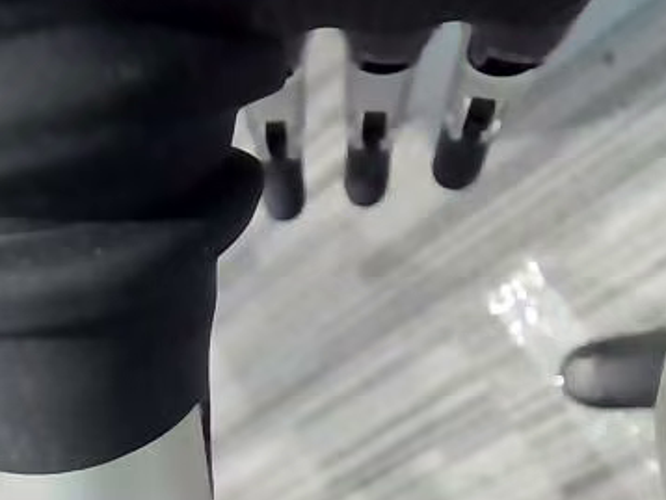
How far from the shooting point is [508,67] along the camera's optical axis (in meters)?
0.11

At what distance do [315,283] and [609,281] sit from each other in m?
0.32

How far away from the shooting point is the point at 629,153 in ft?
1.75

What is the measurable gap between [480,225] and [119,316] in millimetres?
552

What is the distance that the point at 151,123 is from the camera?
53mm

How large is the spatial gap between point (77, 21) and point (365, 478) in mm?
656

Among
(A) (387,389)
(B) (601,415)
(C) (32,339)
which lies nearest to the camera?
(C) (32,339)

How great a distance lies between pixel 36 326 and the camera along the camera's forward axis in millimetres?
60

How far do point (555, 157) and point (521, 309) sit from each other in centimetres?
15.3

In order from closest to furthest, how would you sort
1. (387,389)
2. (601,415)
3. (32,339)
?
1. (32,339)
2. (601,415)
3. (387,389)

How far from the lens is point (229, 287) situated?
0.73m

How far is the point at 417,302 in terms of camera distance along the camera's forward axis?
626 mm

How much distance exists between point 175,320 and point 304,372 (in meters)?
0.62

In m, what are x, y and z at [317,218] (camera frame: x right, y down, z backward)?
(-0.019, -0.038, -0.685)

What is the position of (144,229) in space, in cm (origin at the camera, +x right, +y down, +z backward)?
(-2.1, -0.2, -6.2)

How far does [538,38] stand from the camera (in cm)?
9.4

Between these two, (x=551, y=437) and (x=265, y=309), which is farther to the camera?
(x=265, y=309)

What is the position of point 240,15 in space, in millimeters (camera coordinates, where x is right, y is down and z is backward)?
(-9, -23, -56)

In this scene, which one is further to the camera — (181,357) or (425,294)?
(425,294)

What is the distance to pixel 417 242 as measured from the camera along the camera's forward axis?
631 millimetres

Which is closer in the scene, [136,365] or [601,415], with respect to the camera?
[136,365]

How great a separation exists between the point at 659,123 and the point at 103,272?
58.3cm

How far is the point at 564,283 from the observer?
534mm
